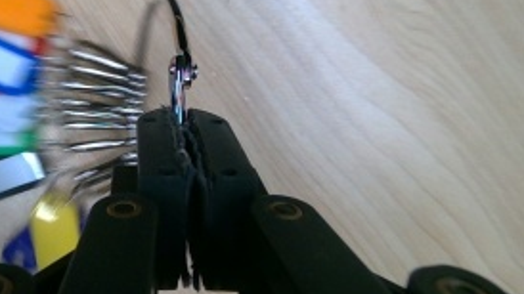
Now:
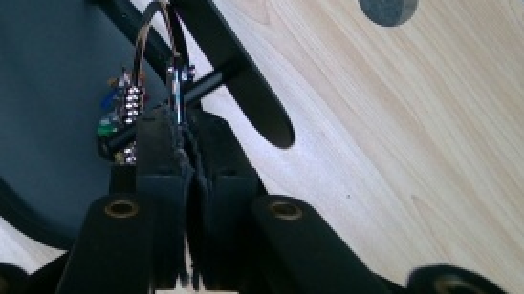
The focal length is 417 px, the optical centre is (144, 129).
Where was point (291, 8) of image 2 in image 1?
out of view
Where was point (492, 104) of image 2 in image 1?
out of view
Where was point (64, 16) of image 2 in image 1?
out of view
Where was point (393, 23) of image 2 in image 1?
out of view
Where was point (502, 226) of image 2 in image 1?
out of view
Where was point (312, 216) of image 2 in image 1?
on the gripper
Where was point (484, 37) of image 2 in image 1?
out of view
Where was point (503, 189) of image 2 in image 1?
out of view
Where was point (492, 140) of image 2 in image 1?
out of view
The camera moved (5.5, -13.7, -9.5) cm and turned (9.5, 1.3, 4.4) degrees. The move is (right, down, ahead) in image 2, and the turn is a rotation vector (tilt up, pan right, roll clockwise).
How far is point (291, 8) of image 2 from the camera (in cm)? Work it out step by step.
Same point in image 1: out of view, so can't triangulate
Depth ≈ 31.6 cm
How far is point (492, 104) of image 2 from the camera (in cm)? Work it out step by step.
Same point in image 1: out of view, so can't triangulate
Depth ≈ 32.7 cm
